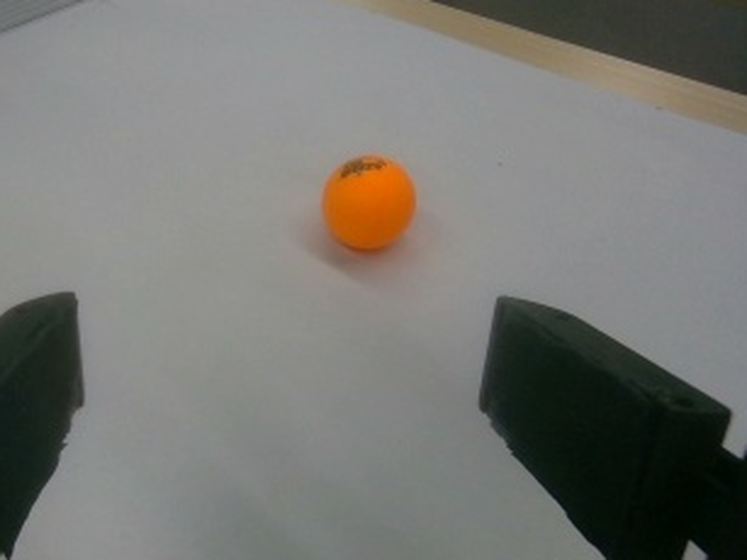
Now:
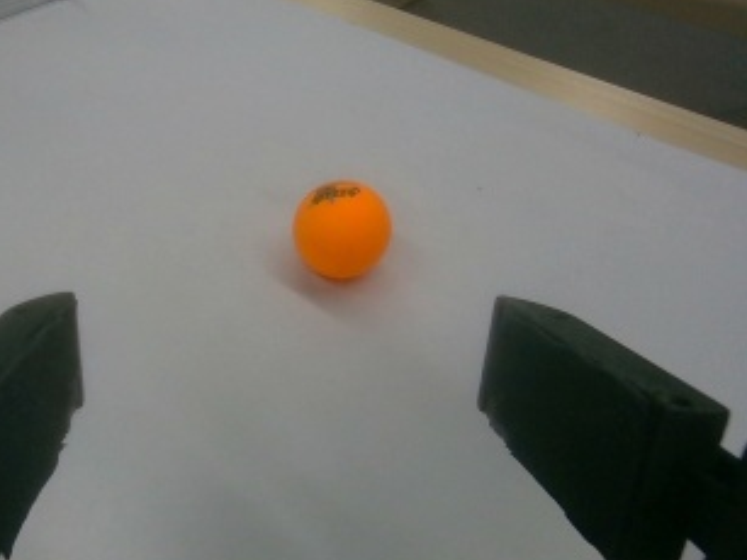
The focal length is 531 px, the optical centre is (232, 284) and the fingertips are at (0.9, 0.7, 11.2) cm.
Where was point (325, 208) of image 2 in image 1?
[353, 181]
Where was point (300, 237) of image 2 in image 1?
[328, 210]
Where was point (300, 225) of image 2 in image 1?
[329, 198]
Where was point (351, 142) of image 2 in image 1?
[375, 122]
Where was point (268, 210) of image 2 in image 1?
[297, 187]
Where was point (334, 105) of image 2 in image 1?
[358, 88]
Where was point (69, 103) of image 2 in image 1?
[103, 95]
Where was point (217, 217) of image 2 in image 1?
[248, 196]
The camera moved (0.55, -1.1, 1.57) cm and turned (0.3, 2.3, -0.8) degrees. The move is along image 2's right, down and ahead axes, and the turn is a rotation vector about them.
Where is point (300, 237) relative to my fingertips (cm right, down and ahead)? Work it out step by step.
Match in image 1: (328, 210)
Lens distortion: small
With the camera's turn undone = (328, 210) rotated by (-0.3, -2.3, 0.8) degrees = (307, 214)
Parallax in y = 214 - 237 = -23 px
Pixels from centre = 214 - 284 = -70 px
Depth = (focal length × move down - pixels from centre × move ahead) / parallax = (531 × (-1.1) - (-70) × 1.57) / (-23) = (-584.1 - (-109.9)) / (-23) = -474.2 / (-23) = 20.6 cm
Right of the camera = (x - centre x) × depth / focal length = (300 - 232) × 20.6 / 531 = 2.6 cm
Down from the camera = (y - centre y) × depth / focal length = (237 - 284) × 20.6 / 531 = -1.8 cm
From the fingertips = (right, down, depth) - fingertips = (2.6, -1.8, 20.6) - (0.9, 0.7, 11.2) = (1.7, -2.5, 9.4) cm
Between the fingers? no
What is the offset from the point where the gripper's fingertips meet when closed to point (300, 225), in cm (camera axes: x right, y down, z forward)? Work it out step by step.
Match in image 1: (329, 198)
Lens distortion: small
With the camera's turn undone = (329, 198) rotated by (-0.3, -2.3, 0.8) degrees = (308, 203)
Parallax in y = 203 - 225 = -22 px
Pixels from centre = 203 - 284 = -81 px
Depth = (focal length × move down - pixels from centre × move ahead) / parallax = (531 × (-1.1) - (-81) × 1.57) / (-22) = (-584.1 - (-127.17)) / (-22) = -456.93 / (-22) = 20.8 cm
Right of the camera = (x - centre x) × depth / focal length = (300 - 232) × 20.8 / 531 = 2.7 cm
Down from the camera = (y - centre y) × depth / focal length = (225 - 284) × 20.8 / 531 = -2.3 cm
From the fingertips = (right, down, depth) - fingertips = (2.7, -2.3, 20.8) - (0.9, 0.7, 11.2) = (1.8, -3.0, 9.6) cm
Between the fingers? no
